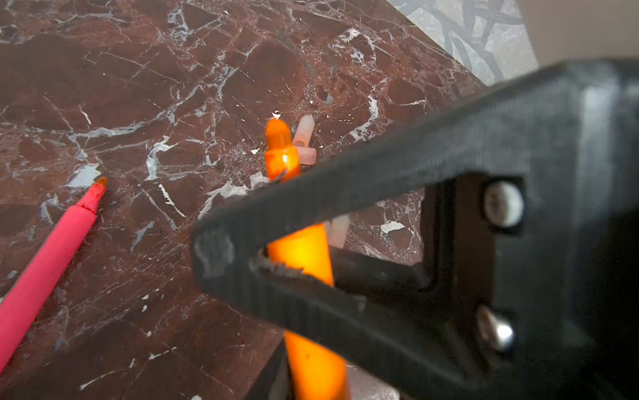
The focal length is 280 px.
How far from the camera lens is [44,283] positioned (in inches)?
6.79

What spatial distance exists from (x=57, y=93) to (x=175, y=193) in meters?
0.121

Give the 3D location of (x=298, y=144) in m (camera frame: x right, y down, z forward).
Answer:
(-0.018, -0.050, 0.273)

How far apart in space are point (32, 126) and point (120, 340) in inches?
6.33

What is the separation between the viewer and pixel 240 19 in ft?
1.183

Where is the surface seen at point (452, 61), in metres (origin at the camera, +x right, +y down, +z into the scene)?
(0.250, -0.242, 0.499)

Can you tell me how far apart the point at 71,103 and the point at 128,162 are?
0.218 ft

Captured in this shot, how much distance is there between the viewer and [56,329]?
6.80 inches

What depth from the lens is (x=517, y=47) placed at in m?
0.496

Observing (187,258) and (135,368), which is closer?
(135,368)

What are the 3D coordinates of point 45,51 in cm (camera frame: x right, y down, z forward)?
(-22.5, -11.6, 25.7)

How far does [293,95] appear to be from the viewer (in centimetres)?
32.3

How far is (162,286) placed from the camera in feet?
0.642

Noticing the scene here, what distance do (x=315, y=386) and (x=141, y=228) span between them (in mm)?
182

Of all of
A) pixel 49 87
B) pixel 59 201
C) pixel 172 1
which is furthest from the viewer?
pixel 172 1

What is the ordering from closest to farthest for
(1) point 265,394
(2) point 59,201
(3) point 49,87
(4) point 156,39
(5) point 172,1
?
(1) point 265,394 → (2) point 59,201 → (3) point 49,87 → (4) point 156,39 → (5) point 172,1

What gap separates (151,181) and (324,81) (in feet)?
0.724

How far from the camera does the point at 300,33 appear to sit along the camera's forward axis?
1.267 feet

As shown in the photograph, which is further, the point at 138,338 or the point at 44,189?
the point at 44,189

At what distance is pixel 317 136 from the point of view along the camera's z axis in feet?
0.991

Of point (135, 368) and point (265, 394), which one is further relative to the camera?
point (135, 368)

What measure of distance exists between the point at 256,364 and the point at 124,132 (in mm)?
194

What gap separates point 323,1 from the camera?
45.4cm
